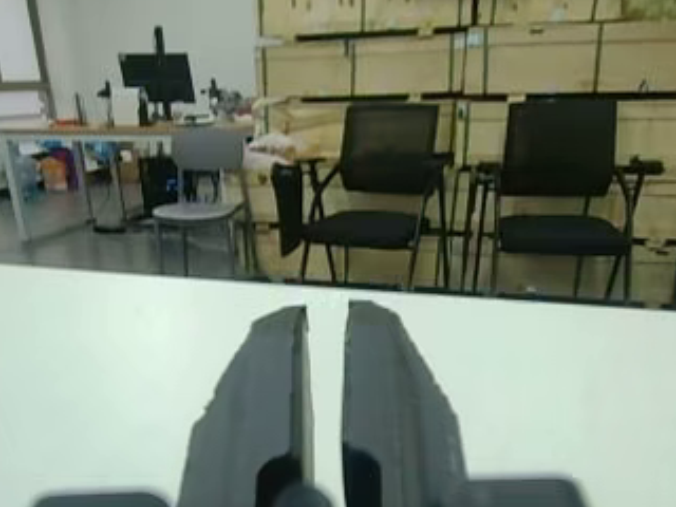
How much distance lies between the point at <79, 294> and the point at <562, 472>, point to point in m? Return JSON.

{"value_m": 0.596}

Tell me how far into the scene the point at <674, 140> sits, measured from the camera. [m] Return JSON.

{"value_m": 2.828}

distance from the point at <581, 385> to the point at <539, 77> in m? Return JSON.

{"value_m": 2.728}

Which is the far one, the point at <562, 472> or the point at <581, 385>? Return JSON.

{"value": "point at <581, 385>"}

Guess how far the point at <358, 96> is from the lens. [m] Return JSON.

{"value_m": 3.279}

